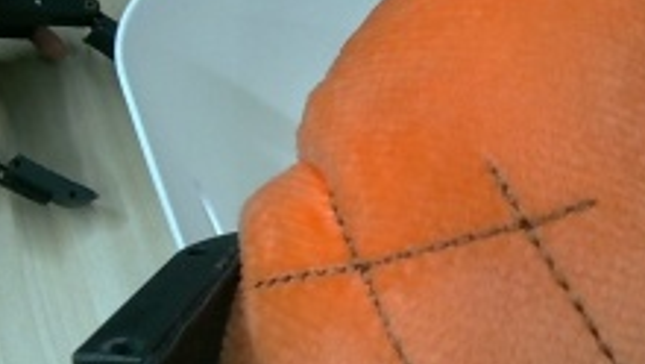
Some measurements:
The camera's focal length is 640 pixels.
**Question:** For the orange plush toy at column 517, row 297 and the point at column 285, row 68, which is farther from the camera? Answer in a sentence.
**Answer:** Of the orange plush toy at column 517, row 297 and the point at column 285, row 68, the more remote from the camera is the point at column 285, row 68.

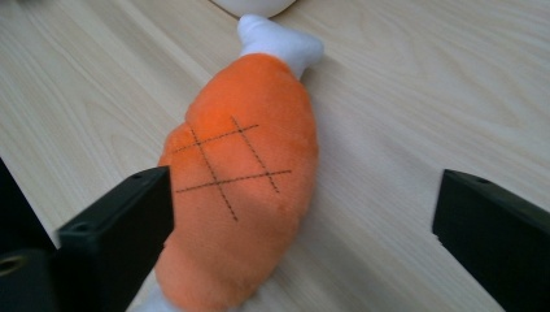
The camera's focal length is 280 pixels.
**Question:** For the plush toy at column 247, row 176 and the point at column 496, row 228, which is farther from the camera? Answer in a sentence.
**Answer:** Of the plush toy at column 247, row 176 and the point at column 496, row 228, the more remote from the camera is the plush toy at column 247, row 176.

